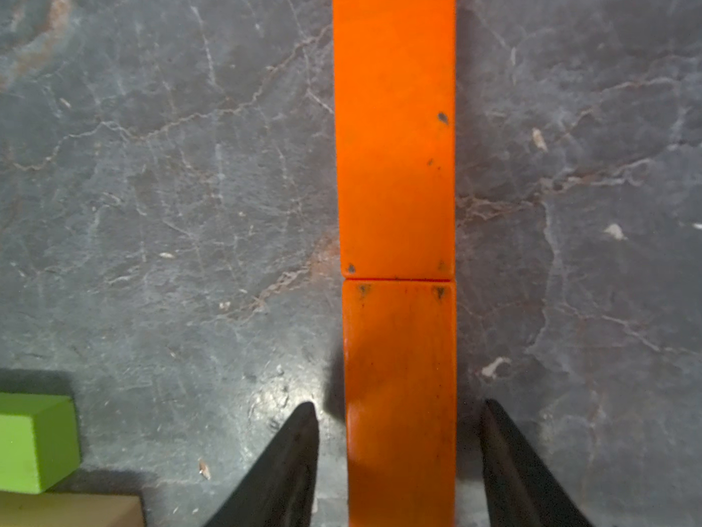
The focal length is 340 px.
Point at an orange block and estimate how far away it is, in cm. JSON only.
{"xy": [396, 316], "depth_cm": 8.5}
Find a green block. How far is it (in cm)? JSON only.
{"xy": [1, 440], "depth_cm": 11.0}
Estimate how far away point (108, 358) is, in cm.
11.9
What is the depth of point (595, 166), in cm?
9.2
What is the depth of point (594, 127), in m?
0.092
